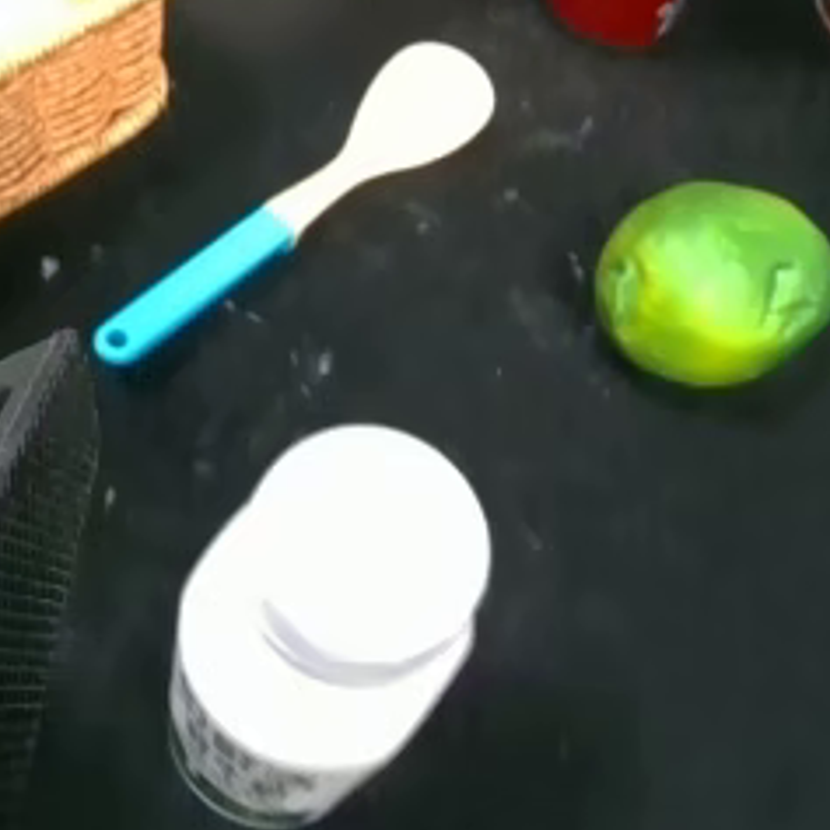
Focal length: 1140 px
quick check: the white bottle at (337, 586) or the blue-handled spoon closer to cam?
the white bottle

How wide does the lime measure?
6.9 centimeters

